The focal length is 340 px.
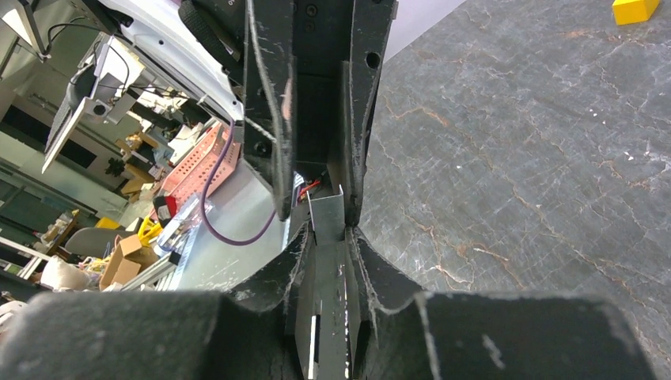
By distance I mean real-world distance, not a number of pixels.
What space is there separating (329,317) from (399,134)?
10.85 inches

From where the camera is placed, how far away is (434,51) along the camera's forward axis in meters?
0.57

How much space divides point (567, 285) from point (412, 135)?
28.0cm

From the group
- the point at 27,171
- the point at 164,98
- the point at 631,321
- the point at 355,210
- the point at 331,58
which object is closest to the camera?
the point at 355,210

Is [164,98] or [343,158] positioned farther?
[164,98]

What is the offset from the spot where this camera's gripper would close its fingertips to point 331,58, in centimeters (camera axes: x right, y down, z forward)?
(0.0, -8.8, 3.4)

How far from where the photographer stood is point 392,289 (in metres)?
0.08

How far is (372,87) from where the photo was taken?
0.522 ft

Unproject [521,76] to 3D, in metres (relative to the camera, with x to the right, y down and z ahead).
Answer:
(0.223, -0.136, 0.403)

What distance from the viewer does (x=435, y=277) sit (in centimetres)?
32.7

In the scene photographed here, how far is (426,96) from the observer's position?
1.682ft

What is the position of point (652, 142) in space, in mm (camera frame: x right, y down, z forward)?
(250, -38, 266)

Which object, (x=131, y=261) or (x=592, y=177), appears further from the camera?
(x=131, y=261)

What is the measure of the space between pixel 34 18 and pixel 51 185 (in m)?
5.55

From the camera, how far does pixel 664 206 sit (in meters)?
0.24

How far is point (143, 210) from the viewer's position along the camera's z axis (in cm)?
445.3

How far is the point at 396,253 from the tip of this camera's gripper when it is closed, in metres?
0.24

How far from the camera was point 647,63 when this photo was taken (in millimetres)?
306

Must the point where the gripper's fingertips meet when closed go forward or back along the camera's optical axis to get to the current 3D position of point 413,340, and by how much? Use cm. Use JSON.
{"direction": "back", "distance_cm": 11.6}

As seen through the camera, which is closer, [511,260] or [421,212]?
[511,260]

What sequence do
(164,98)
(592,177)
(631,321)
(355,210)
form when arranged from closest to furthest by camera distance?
1. (355,210)
2. (631,321)
3. (592,177)
4. (164,98)

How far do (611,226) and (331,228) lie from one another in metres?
0.24

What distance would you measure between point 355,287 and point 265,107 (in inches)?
4.90

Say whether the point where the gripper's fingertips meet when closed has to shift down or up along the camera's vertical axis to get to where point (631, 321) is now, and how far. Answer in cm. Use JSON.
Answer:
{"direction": "down", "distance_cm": 6.6}

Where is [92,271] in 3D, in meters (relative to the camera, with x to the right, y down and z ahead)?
(-2.062, 0.682, 2.892)

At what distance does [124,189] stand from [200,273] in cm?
563.9

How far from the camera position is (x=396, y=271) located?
9.1 centimetres
